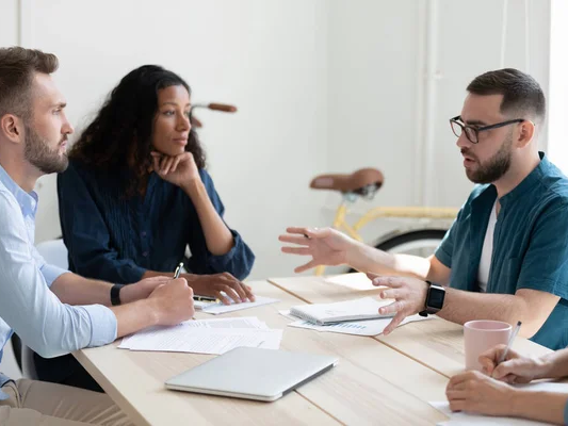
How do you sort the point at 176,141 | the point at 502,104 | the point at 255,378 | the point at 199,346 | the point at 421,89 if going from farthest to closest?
1. the point at 421,89
2. the point at 176,141
3. the point at 502,104
4. the point at 199,346
5. the point at 255,378

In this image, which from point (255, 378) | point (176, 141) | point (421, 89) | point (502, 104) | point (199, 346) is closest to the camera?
point (255, 378)

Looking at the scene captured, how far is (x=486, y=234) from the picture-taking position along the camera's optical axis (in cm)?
216

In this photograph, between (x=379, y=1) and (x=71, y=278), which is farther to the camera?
(x=379, y=1)

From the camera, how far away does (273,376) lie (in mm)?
1378

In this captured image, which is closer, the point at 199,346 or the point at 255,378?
the point at 255,378

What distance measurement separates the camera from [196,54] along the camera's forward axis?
382 centimetres

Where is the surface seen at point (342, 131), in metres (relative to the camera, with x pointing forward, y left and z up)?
(4.25, -0.32, 0.45)

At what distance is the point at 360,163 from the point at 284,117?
1.59 ft

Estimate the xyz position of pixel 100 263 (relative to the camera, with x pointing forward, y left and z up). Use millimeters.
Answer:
(2349, 563, -155)

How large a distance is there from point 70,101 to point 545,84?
2.03 m

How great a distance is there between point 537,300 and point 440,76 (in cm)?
198

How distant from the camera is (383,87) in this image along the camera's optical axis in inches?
156

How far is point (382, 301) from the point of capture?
2016 millimetres

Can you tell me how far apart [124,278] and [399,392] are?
1180mm

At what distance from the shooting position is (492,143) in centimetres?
205

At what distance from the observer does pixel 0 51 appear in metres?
1.83

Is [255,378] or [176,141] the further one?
[176,141]

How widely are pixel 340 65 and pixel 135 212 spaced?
2.04 metres

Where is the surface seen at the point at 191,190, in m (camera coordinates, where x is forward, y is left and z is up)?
(2.55, 0.31, 0.08)

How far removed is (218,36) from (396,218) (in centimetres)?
129

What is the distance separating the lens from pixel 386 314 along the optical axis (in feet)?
5.83

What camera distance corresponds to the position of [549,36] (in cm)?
290
